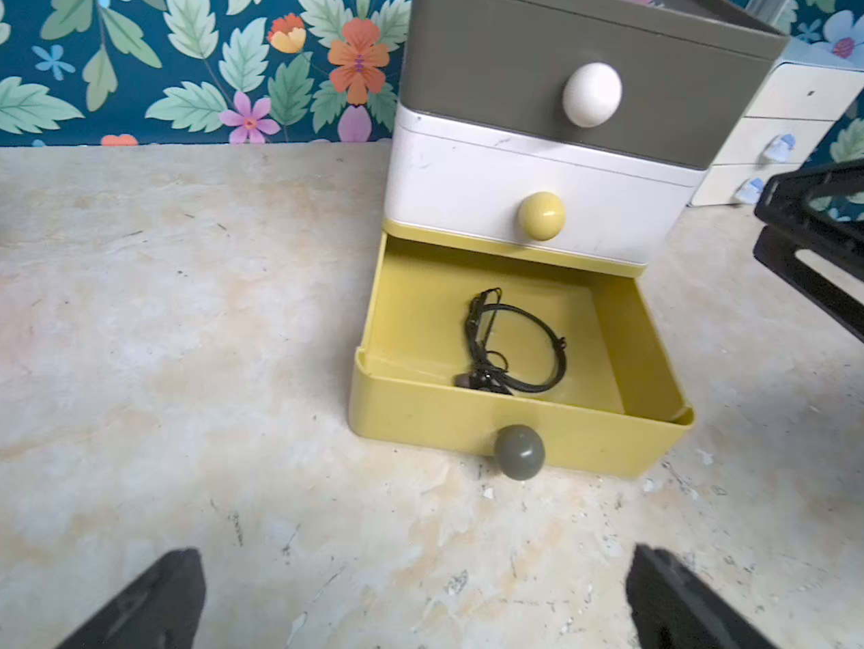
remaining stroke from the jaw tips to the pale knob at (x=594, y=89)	8 inches
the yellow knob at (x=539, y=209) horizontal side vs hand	Right
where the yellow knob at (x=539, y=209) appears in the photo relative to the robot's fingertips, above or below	Above
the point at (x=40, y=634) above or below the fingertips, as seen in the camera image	Below
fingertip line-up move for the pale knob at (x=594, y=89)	Right: 3 inches, up: 3 inches
